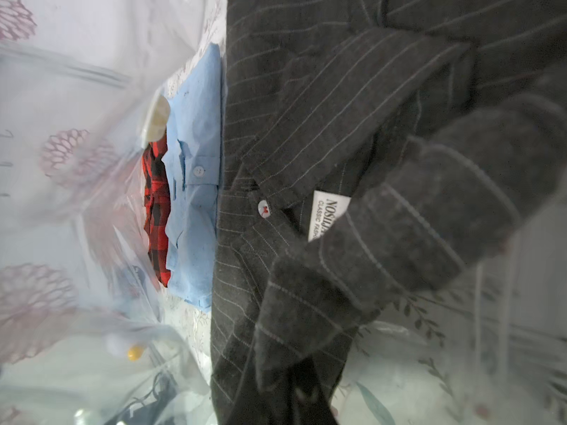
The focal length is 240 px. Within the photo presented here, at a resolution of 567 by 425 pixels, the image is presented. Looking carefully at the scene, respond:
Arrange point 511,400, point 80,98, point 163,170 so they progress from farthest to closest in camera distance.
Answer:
point 80,98 > point 163,170 > point 511,400

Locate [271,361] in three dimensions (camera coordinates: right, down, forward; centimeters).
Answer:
(-0.4, 4.4, 7.5)

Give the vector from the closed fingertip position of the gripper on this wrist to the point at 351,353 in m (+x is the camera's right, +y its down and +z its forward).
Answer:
(0.041, 0.028, 0.045)

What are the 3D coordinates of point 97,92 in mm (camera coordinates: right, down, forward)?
(-562, -338, 703)

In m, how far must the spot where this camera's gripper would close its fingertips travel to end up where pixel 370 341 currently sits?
0.062

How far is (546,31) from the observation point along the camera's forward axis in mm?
69

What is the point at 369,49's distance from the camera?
10.4cm

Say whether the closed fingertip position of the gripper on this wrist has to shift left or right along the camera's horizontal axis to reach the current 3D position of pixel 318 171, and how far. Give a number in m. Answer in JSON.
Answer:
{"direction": "right", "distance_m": 0.019}

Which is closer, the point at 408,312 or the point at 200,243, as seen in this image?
the point at 408,312

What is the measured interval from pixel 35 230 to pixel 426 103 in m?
0.852

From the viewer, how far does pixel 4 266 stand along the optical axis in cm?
55.4

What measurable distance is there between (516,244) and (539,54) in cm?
5.7

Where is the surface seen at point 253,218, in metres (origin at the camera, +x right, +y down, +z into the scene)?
(-0.022, 0.004, 0.172)

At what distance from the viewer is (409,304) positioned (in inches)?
4.53

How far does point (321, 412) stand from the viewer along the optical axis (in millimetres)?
61

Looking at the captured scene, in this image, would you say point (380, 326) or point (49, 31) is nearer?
point (380, 326)

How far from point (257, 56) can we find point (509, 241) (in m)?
0.176

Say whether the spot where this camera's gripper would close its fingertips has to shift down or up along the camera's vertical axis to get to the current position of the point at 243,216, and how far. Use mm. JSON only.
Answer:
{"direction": "up", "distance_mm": 47}

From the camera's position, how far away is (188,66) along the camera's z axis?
390 millimetres

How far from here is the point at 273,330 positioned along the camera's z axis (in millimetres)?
84

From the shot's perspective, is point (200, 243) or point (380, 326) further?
point (200, 243)

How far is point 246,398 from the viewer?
64 millimetres

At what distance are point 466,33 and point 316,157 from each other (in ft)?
0.234

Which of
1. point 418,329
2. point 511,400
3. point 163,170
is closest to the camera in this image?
point 511,400

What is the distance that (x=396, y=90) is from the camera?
3.75 inches

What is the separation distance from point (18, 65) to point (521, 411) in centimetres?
102.1

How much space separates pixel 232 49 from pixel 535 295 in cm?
22.6
